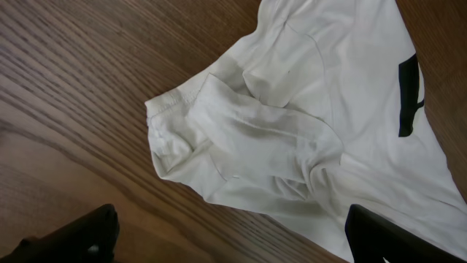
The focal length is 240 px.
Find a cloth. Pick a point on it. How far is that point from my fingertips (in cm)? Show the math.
Where the fingertips would meet: at (232, 216), depth ≈ 9.5 cm
Cloth: at (290, 132), depth ≈ 24.0 cm
Forward = object depth - fingertip depth = 24.0 - 9.5 = 14.5 cm
Right of the fingertips ≈ 5.8 cm
Down from the fingertips ≈ -3.3 cm
Total distance = √(forward² + right² + down²) = √(14.5² + 5.8² + (-3.3)²) = 16.0 cm
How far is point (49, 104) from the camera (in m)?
0.200
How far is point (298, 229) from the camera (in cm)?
30.2
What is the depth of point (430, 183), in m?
0.296
